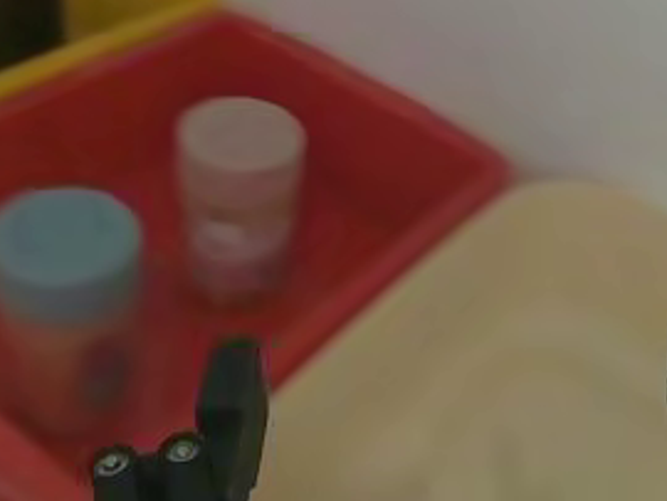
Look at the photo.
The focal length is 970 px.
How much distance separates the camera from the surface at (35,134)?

41.5 centimeters.

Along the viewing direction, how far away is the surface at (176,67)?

46.4 centimeters.

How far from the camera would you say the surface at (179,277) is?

42.4 centimeters.

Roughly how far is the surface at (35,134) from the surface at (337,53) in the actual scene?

14.7 centimeters.

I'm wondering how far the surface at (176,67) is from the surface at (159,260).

9.7 centimeters.

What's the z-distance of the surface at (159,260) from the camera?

43.0 centimeters.

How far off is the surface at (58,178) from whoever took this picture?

43.9 centimeters.

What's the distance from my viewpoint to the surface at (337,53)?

47.5 centimeters.

